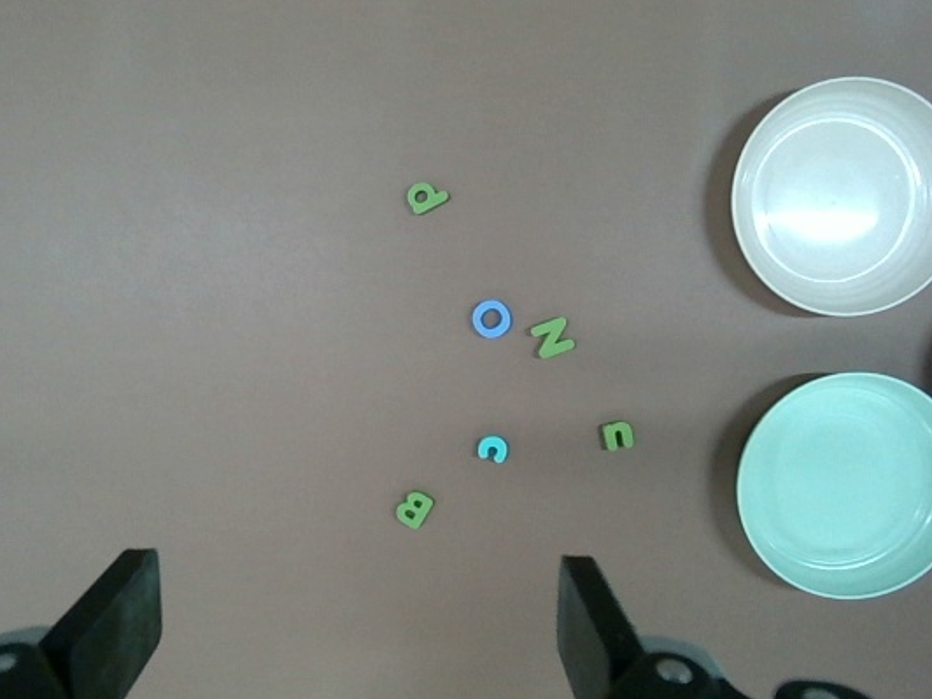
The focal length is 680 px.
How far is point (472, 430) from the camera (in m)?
0.60
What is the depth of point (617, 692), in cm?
10.1
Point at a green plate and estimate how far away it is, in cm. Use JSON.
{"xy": [847, 482], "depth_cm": 59.6}
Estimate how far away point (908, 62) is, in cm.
58.0
